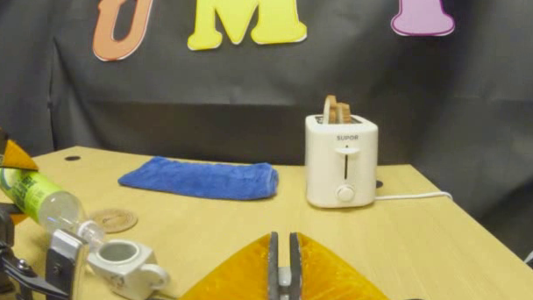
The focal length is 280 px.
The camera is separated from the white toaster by 45 centimetres.
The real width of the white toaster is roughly 12 centimetres.
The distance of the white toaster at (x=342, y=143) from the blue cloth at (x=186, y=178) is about 36 centimetres.
